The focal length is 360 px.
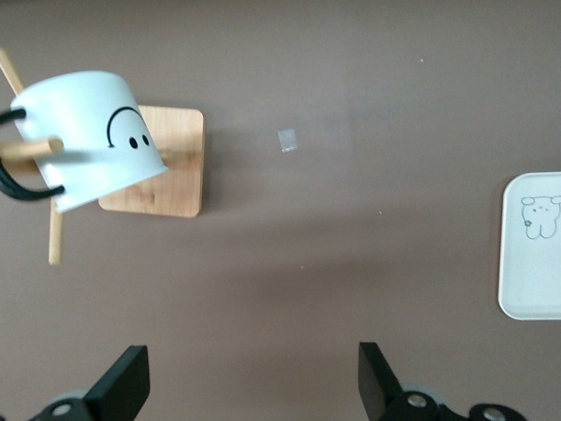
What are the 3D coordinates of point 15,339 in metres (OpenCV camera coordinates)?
(-0.457, 0.222, 0.601)

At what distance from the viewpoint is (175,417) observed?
60.0 cm

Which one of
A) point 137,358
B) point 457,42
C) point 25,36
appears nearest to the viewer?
point 137,358

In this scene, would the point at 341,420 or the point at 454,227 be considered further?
the point at 341,420

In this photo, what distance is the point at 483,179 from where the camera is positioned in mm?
515

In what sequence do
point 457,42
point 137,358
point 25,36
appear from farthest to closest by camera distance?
point 25,36 → point 457,42 → point 137,358

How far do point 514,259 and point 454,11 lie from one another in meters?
0.36

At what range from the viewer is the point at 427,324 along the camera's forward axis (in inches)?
21.60

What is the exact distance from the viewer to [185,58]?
52.0 centimetres

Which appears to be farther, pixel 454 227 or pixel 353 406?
pixel 353 406

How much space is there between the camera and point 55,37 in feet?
1.73

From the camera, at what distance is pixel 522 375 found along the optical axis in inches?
21.62

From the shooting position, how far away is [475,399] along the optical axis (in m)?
0.56

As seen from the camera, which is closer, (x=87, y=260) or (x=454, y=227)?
(x=454, y=227)

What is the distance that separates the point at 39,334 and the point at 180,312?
0.25m

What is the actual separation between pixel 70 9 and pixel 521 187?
2.313 ft

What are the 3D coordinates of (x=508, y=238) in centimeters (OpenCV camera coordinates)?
(33.6, 4.1, 52.1)

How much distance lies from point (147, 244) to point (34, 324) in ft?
0.83

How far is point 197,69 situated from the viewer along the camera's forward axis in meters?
0.52

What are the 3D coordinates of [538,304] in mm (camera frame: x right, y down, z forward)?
(388, 142, 530)

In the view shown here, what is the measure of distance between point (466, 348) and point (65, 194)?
58.2 centimetres

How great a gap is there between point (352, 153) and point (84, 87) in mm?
359

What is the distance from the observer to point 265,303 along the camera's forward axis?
0.56 m
